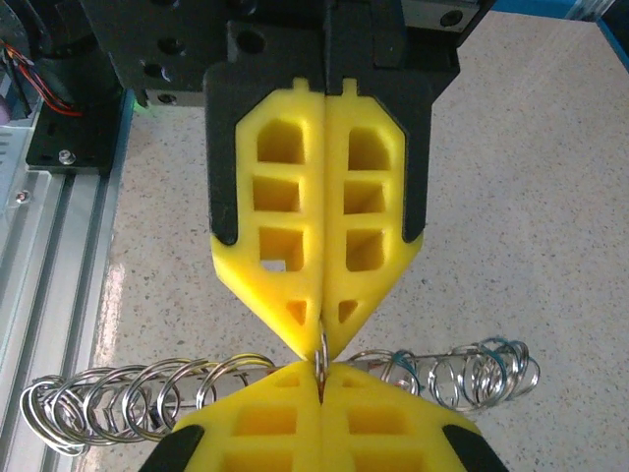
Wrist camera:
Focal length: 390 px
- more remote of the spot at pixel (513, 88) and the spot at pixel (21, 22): The spot at pixel (513, 88).
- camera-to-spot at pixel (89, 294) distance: 31 cm.
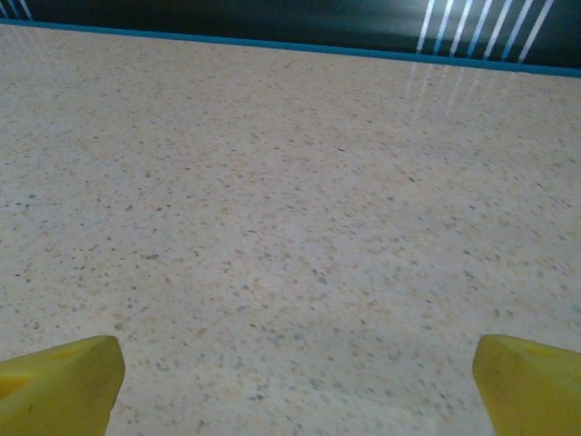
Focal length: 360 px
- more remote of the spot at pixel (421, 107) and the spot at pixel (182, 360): The spot at pixel (421, 107).
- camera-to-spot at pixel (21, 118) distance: 30 cm.
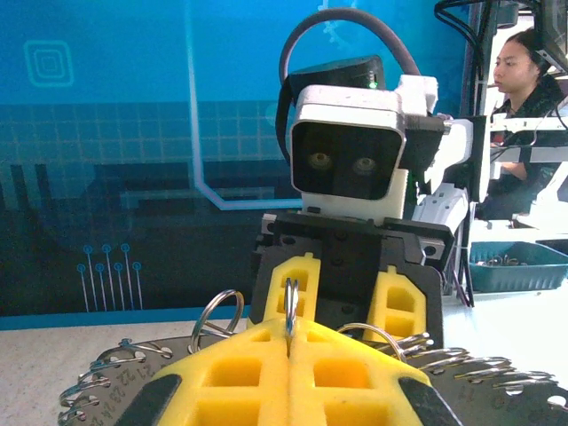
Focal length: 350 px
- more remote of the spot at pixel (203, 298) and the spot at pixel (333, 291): The spot at pixel (203, 298).
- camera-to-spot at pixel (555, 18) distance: 49 cm.
